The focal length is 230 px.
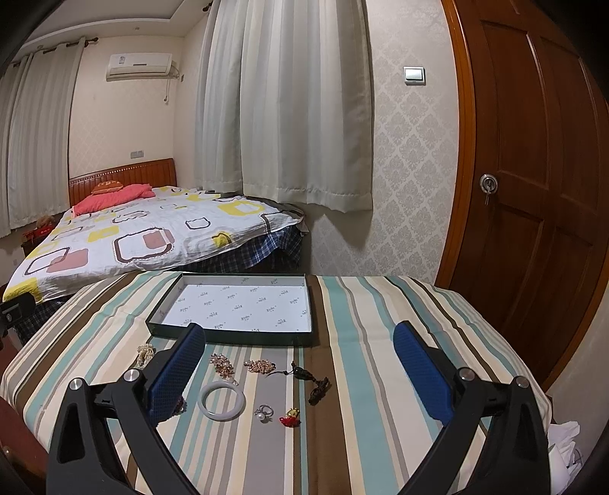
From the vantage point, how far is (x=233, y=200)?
138.2cm

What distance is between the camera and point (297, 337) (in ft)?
1.294

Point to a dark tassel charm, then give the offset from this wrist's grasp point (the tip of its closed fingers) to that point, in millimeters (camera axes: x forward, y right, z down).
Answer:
[302, 373], offset (207, 8, 139)

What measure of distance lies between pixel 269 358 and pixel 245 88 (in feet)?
4.530

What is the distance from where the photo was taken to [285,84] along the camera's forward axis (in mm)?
893

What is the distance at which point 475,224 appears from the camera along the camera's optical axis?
65.1 centimetres

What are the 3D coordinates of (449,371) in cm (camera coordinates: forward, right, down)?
(6.6, 5.7, 4.1)

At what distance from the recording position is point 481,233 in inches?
25.32

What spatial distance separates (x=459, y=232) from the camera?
27.73 inches

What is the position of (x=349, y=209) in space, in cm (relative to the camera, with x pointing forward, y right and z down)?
(93.1, 21.8, -21.2)

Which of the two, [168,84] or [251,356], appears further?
[168,84]

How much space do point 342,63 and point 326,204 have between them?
0.651 m

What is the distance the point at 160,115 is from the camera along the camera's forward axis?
82.08 inches

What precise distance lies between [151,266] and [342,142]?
866mm

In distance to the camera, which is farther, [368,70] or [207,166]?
[207,166]

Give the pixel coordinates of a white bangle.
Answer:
(222, 401)

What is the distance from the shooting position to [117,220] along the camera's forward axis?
1076 mm

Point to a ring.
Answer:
[263,413]

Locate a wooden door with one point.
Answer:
(541, 190)

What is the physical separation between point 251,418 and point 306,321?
0.241 m
